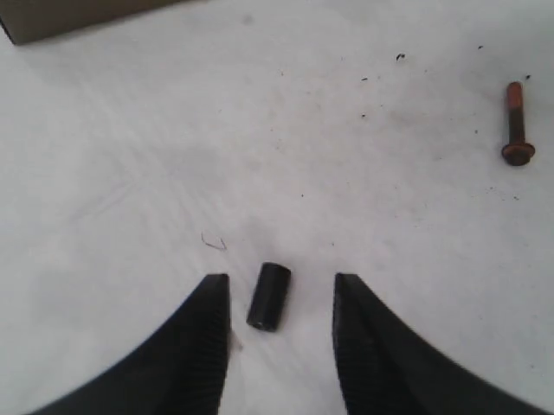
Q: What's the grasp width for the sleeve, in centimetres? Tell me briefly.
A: For the sleeve, the width is 1.8cm.
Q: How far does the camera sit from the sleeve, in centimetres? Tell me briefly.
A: Seen from the camera, the sleeve lies at a depth of 23.2cm.
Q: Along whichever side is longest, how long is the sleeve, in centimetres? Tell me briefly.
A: The span of the sleeve along its longest direction is 3.7cm.
